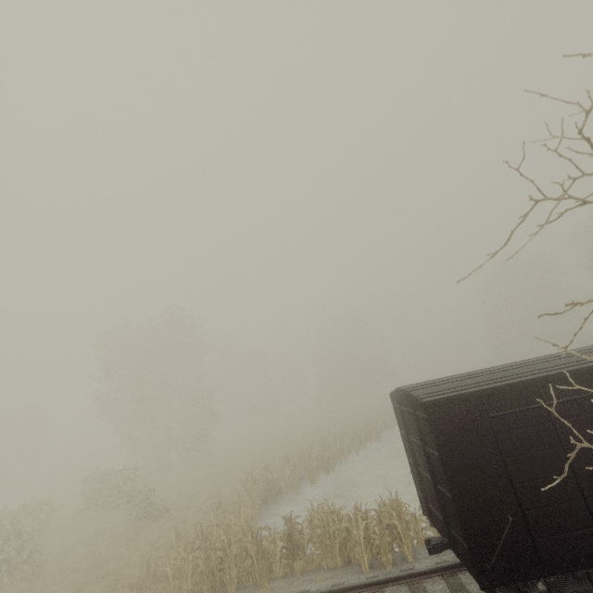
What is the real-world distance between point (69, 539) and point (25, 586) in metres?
5.41

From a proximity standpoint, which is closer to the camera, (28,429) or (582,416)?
(582,416)

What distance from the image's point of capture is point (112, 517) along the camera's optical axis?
2028 centimetres

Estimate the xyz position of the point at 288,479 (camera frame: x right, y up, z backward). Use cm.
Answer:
(-48, -1125, -1823)

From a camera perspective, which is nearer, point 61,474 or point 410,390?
point 410,390

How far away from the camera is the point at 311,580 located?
934 centimetres

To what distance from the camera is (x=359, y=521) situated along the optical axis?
9.61m

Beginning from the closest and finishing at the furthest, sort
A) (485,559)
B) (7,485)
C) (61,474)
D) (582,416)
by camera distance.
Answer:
(485,559)
(582,416)
(7,485)
(61,474)

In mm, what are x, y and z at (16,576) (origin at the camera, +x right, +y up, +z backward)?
(-13197, -13197, -13961)

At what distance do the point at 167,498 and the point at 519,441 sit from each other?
23.4 meters

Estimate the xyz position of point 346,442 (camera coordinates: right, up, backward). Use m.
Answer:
(3.88, -11.44, -23.23)

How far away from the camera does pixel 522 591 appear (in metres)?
6.32

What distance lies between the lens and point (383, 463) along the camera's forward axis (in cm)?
2100

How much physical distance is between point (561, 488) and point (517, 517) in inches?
45.3

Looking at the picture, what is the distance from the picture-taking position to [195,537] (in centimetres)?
1284

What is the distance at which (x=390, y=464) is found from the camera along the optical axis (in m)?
20.5

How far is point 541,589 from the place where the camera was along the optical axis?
6762 mm

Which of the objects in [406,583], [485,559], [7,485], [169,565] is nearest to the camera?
[485,559]

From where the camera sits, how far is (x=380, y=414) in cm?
2992
